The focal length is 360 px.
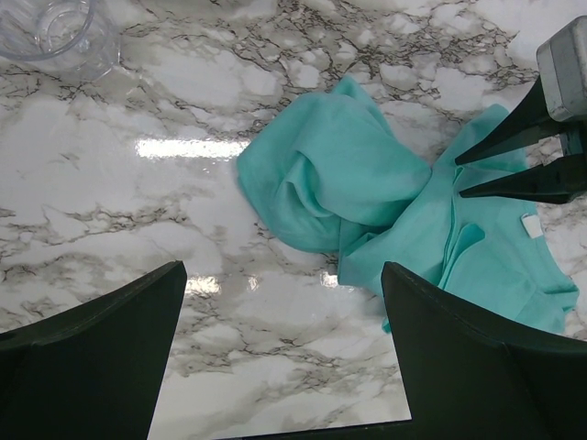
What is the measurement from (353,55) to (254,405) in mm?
359

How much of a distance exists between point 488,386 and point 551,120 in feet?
0.772

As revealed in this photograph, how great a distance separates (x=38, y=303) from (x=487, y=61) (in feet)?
1.601

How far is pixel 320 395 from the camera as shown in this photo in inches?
14.79

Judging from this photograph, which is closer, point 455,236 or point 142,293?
point 142,293

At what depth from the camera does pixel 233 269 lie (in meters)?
0.343

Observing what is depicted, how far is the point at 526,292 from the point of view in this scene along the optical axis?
0.404 metres

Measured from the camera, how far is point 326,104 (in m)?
0.285

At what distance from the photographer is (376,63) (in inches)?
13.49

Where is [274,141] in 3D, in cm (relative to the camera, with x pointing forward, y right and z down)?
(30.8, -1.8, -7.1)

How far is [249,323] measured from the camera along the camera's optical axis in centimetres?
35.2

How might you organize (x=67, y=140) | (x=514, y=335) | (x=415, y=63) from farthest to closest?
(x=415, y=63)
(x=67, y=140)
(x=514, y=335)

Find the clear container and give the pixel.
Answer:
(55, 32)

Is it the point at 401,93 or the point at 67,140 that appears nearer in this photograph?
the point at 67,140

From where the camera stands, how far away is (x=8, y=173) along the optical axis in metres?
0.298

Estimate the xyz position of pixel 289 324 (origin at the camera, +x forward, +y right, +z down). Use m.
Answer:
(0.359, -0.007, 0.101)

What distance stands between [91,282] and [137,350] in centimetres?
25.6

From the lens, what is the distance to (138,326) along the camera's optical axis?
107mm
